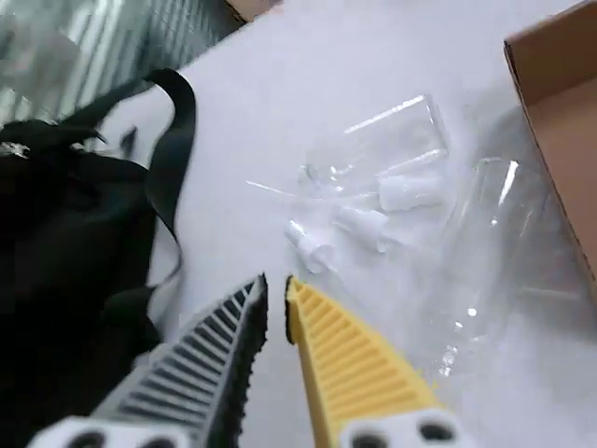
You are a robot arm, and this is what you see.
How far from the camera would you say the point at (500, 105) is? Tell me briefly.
Somewhere near 0.281m.
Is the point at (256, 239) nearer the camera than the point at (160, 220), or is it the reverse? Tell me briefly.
Should be the point at (256, 239).
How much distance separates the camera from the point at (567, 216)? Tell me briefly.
Around 0.221m.
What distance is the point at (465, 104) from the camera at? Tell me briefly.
It's roughly 0.298m from the lens.
